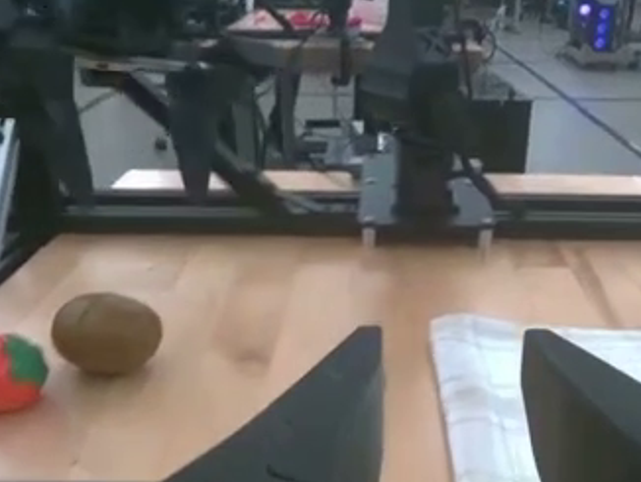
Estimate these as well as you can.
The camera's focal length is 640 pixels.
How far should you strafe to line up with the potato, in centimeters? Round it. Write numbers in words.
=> eighteen centimetres to the left
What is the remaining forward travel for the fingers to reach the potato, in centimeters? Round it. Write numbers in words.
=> twenty-five centimetres
